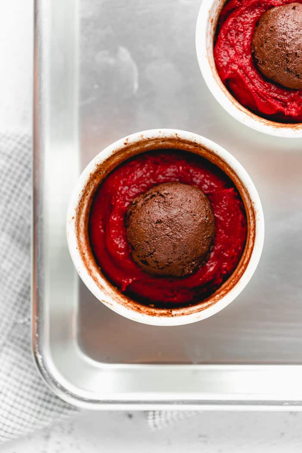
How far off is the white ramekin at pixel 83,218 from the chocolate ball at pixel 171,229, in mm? 43 millimetres.
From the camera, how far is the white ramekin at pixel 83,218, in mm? 353 millimetres.
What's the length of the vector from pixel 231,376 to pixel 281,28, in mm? 176 millimetres.
